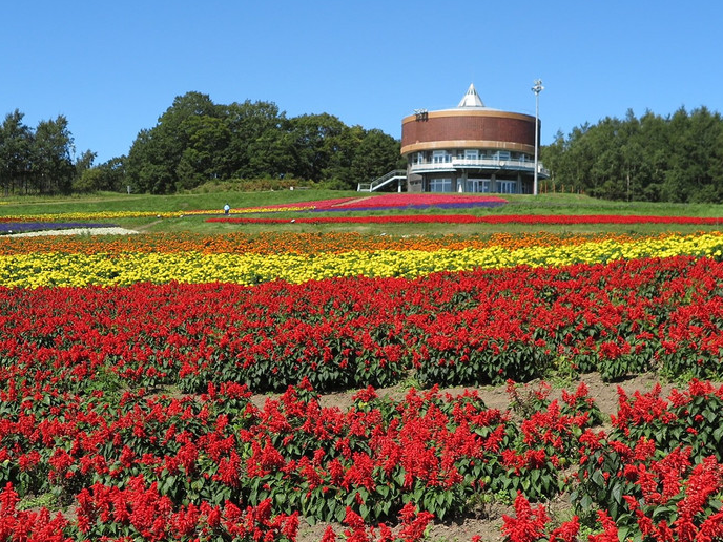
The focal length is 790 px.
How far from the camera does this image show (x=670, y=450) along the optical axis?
6513mm

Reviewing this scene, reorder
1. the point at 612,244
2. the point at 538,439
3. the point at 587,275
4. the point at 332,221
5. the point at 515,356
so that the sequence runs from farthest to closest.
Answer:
the point at 332,221
the point at 612,244
the point at 587,275
the point at 515,356
the point at 538,439

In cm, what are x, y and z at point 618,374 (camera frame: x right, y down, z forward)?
(303, 122, 927)

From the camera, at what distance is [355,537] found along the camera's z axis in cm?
470

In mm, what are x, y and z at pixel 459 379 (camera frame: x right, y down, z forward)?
(1199, 1330, 9574)

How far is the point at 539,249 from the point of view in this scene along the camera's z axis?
18911 millimetres

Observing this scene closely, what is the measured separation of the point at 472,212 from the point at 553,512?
3196cm

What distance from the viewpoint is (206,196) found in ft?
215

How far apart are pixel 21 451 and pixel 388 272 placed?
10.1 metres

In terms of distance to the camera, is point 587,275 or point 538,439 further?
point 587,275

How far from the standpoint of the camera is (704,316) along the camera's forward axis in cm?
984

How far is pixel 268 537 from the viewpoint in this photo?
5173 mm

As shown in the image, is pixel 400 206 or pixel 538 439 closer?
pixel 538 439

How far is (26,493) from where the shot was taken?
22.6ft

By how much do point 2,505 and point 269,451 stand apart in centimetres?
201

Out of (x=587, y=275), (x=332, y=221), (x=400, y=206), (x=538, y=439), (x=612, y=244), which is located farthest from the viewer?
(x=400, y=206)

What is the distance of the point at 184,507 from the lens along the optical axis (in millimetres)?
5953

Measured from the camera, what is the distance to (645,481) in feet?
17.3

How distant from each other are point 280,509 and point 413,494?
1054mm

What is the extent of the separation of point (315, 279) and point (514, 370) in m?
6.97

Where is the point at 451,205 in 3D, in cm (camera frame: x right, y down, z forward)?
(496, -360, 4384)

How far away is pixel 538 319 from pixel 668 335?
1.62m

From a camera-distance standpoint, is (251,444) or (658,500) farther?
(251,444)
